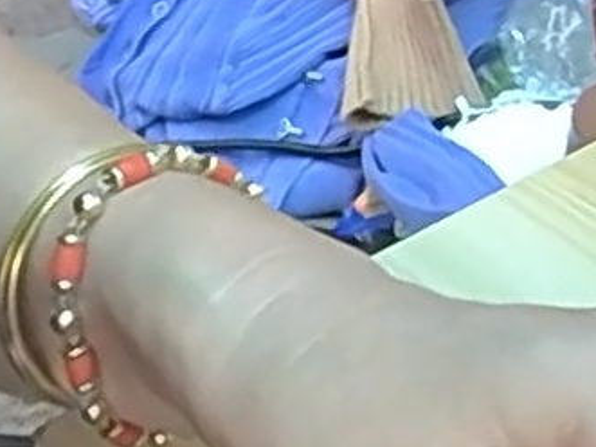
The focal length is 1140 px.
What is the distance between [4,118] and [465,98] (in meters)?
0.370

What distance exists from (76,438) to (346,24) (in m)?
0.403

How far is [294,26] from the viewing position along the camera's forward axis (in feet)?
2.263

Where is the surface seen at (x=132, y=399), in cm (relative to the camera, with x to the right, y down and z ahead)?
(-3.4, 3.7, 25.8)

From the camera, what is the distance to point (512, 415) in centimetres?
16.8

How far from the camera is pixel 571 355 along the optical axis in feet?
0.551

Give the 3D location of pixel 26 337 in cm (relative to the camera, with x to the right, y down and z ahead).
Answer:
(-5.7, 2.4, 26.6)

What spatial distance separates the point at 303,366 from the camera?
191 millimetres

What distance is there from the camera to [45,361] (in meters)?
0.266

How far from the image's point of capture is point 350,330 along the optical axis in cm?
19.4

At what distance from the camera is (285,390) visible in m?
0.190

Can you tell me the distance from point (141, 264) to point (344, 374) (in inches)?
2.27

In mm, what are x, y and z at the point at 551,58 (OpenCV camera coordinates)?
(138, -90, 610)

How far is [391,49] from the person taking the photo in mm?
623

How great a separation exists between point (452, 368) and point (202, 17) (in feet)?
1.836

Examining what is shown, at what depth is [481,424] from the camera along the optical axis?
170 mm
